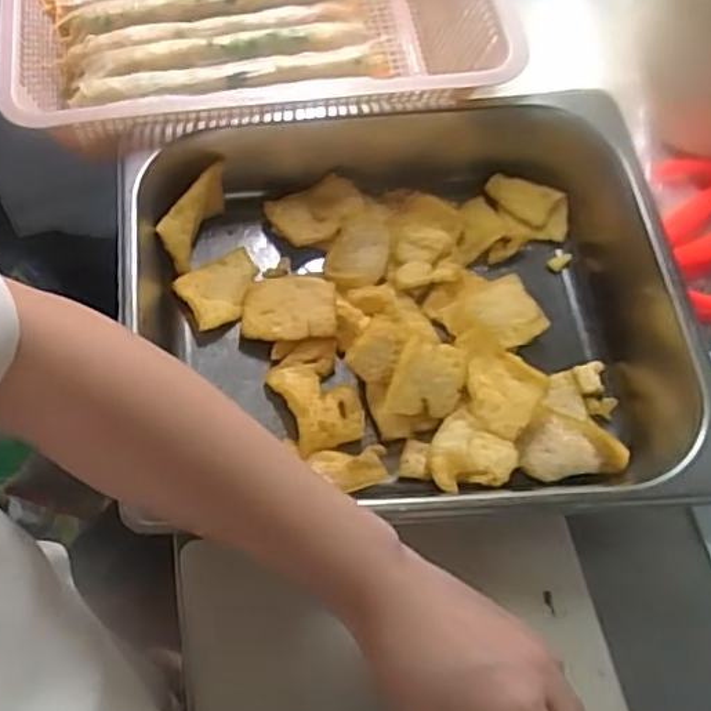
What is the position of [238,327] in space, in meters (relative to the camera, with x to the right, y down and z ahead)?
(-0.081, -0.020, 0.508)

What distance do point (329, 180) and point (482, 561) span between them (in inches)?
10.20

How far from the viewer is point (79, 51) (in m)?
0.516

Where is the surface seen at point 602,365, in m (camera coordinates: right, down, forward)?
(0.142, 0.002, 0.526)

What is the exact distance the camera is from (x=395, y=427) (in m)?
0.491

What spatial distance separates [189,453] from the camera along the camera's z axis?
0.328 metres

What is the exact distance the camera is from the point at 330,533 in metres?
0.354

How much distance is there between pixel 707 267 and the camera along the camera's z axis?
56.6 cm

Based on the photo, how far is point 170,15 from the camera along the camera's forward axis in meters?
0.530

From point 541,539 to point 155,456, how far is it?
23.2cm

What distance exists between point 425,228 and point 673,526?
0.231 meters

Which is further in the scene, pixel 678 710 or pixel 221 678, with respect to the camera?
pixel 678 710

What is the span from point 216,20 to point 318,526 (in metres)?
0.377

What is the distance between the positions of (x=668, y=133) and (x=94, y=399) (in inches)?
17.32

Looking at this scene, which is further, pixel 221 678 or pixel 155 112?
pixel 155 112

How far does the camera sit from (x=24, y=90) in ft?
1.546

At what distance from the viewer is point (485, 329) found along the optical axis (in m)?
0.511

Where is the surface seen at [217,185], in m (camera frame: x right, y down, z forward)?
(-0.097, -0.116, 0.512)

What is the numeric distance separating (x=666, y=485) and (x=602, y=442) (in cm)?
5.0

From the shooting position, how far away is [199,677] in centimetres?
41.3
